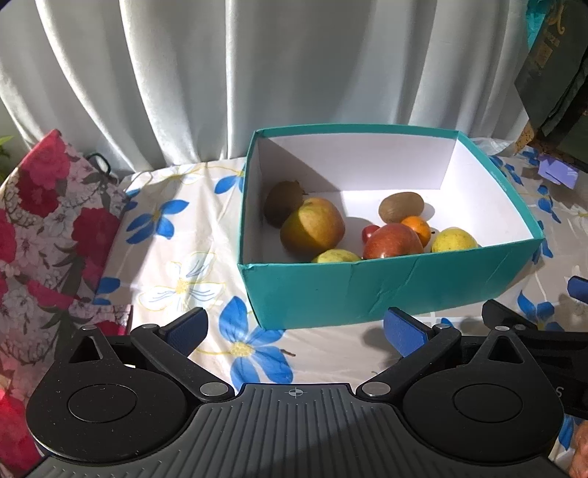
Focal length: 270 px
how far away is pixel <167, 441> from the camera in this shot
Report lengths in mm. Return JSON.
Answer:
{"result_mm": 41}
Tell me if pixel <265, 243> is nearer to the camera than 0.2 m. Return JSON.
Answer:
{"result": false}
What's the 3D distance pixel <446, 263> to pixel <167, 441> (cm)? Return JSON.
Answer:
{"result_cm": 20.8}
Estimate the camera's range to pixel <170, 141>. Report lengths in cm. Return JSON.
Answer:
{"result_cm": 41.8}
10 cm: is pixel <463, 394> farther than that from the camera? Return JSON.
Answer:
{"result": false}
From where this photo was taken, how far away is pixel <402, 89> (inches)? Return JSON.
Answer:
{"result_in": 16.2}
